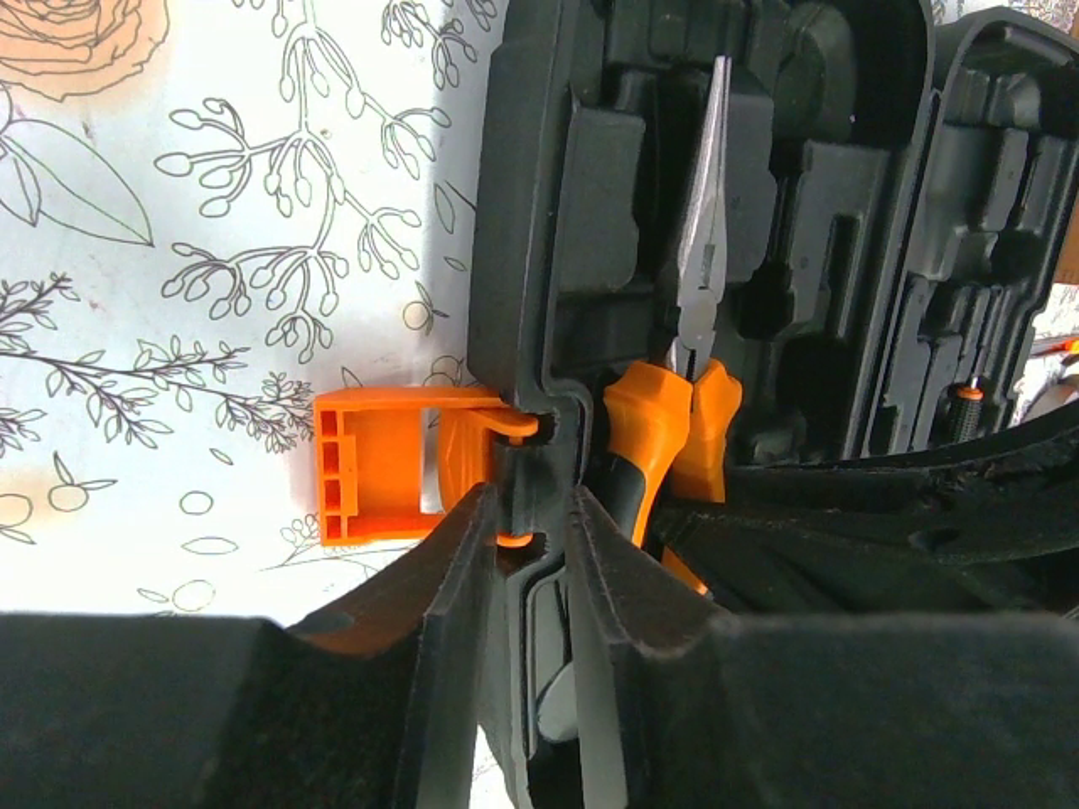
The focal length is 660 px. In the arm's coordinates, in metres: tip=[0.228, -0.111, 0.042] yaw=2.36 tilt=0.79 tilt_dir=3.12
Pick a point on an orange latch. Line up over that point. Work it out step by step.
Orange latch: pixel (368, 428)
Spot straight below the gripper: (519, 490)
Offset right in the image: about -0.025 m
Offset up in the image: about 0.012 m
Image right, in the arm's axes = (cos(yaw), sin(yaw)) = (cos(2.36), sin(2.36)) = (-0.710, 0.704)
Image up, in the arm's axes = (-sin(yaw), cos(yaw)) = (-0.704, -0.710)
Move = offset right * image right + offset up * image up = -0.025 * (-0.710, 0.704) + 0.012 * (-0.704, -0.710) = (0.009, -0.026) m
New position = tip + move = (0.228, -0.111) + (0.009, -0.026) = (0.237, -0.137) m
Length of the move = sqrt(0.009^2 + (-0.026)^2) = 0.028 m
Lined up before the move (within 0.02 m)? 0.028 >= 0.02, so no
